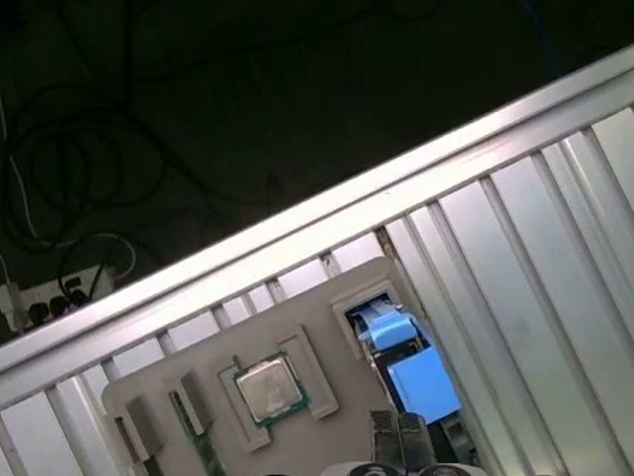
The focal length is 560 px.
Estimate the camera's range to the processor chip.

~34.8 cm

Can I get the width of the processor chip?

~3.3 cm

